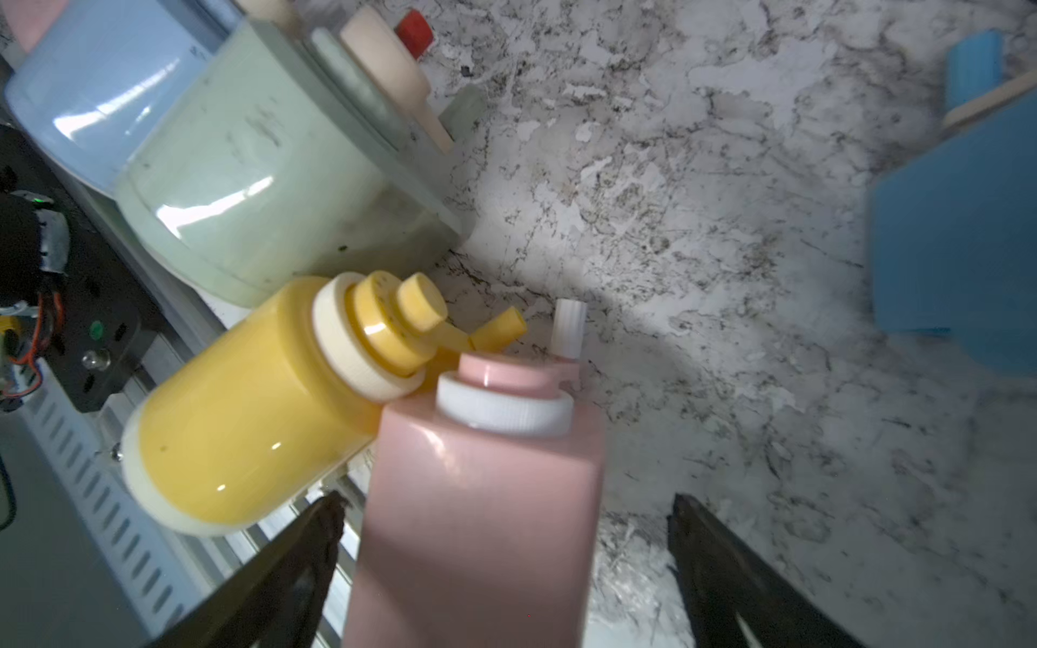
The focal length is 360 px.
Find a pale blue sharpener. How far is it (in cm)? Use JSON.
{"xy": [95, 85], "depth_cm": 10.2}
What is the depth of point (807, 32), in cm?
13.5
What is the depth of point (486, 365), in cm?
8.2
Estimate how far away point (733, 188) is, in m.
0.138
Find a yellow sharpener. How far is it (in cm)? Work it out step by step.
Pixel: (241, 403)
Edges: (256, 307), (359, 450)
Size in the image = √((359 − 256)² + (450 − 307)²) = 176 px
Real size ≈ 4.1 cm
Depth = focal length × real size ÷ size in the image = 360 × 4.1 ÷ 176 = 8.4 cm
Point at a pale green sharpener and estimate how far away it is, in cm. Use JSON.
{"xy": [252, 179], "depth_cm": 8.6}
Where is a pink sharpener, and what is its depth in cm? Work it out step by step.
Pixel: (476, 533)
Edges: (373, 464), (601, 491)
Size in the image = √((601 − 373)² + (491 − 464)²) = 230 px
Real size ≈ 5.1 cm
Depth = focal length × real size ÷ size in the image = 360 × 5.1 ÷ 230 = 8.0 cm
